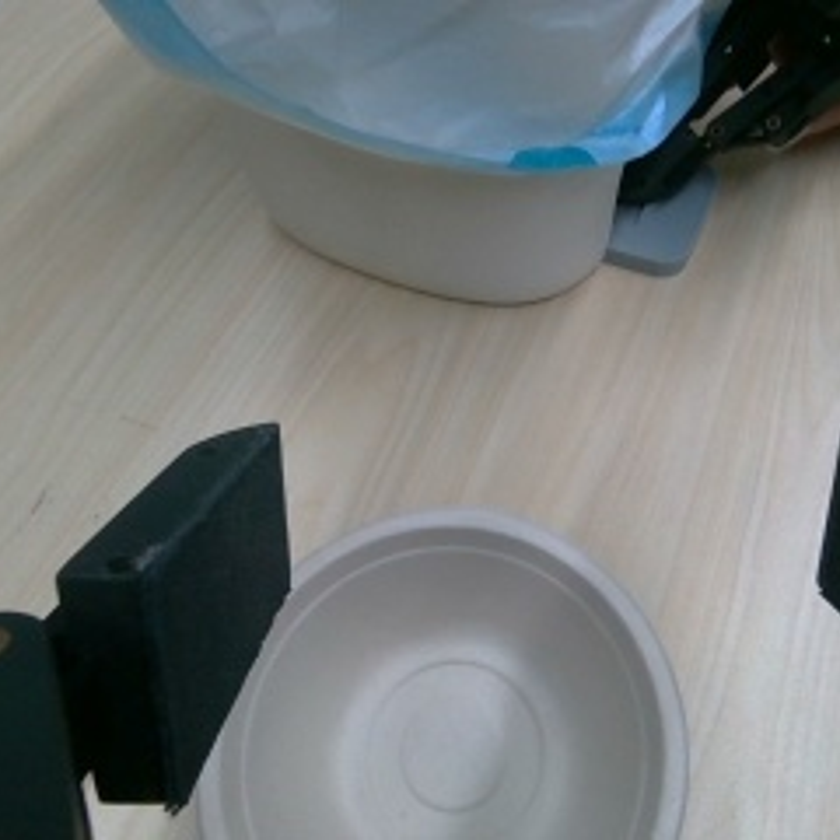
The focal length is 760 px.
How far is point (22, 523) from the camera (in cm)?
29.6
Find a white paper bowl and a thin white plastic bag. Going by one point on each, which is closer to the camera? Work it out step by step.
White paper bowl: pixel (456, 712), depth ~ 25.1 cm
Thin white plastic bag: pixel (467, 82), depth ~ 21.6 cm
Compare the depths: 21.6 < 25.1
Closer to the camera: thin white plastic bag
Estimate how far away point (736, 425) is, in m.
0.301
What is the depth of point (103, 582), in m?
0.065
